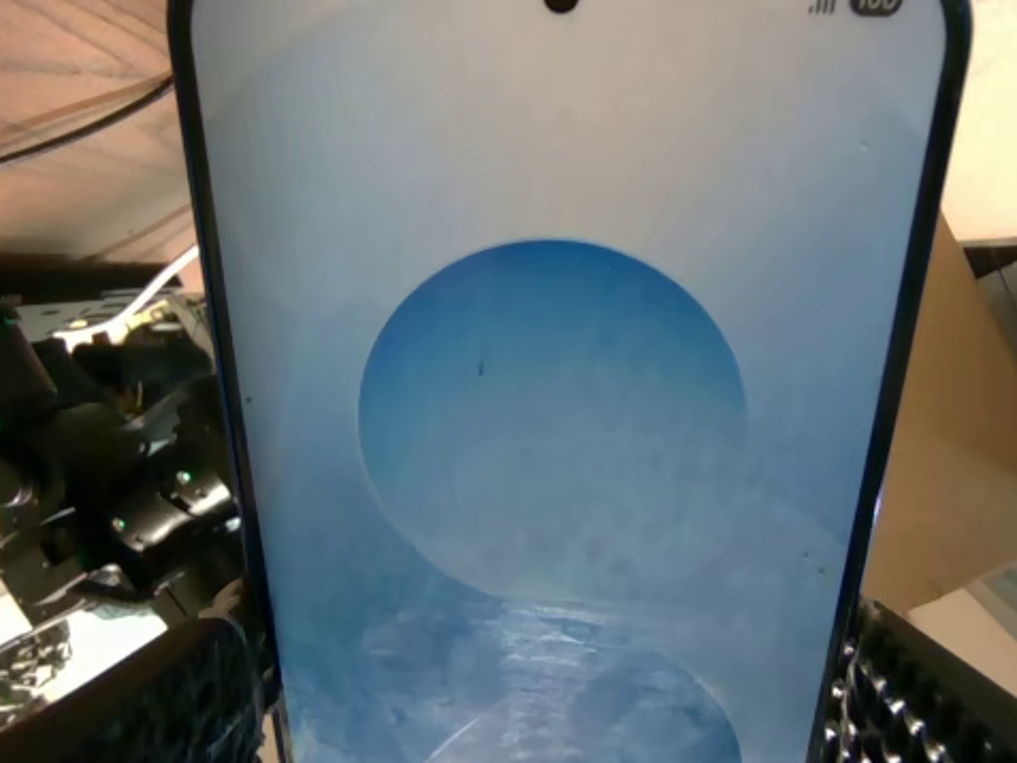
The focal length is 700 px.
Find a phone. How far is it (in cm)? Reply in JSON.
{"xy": [563, 209], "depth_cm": 7.4}
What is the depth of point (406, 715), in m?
0.096
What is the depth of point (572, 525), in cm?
8.6
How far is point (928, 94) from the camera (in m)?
0.069
